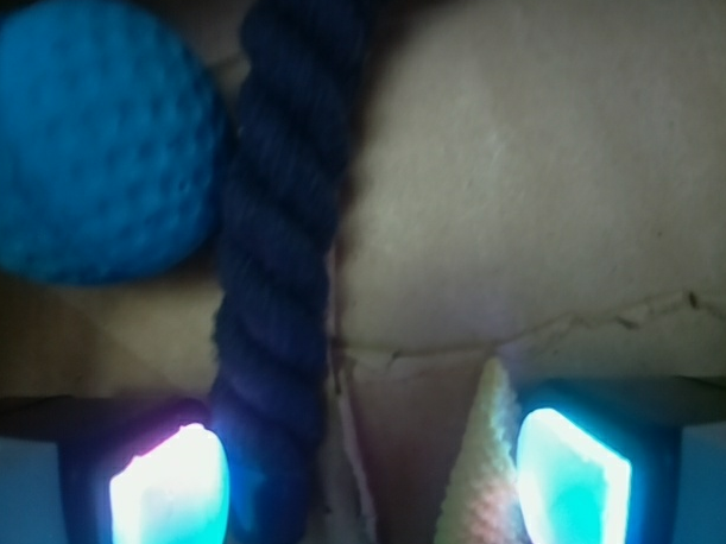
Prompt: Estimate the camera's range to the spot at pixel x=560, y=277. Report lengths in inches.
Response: 3.0 inches.

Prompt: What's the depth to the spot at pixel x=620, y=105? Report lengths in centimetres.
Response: 7.6 centimetres.

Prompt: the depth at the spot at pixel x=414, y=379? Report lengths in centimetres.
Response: 8.0 centimetres.

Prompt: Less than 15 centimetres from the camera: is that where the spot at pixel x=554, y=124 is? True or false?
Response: True.

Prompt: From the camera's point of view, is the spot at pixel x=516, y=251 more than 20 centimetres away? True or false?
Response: False.

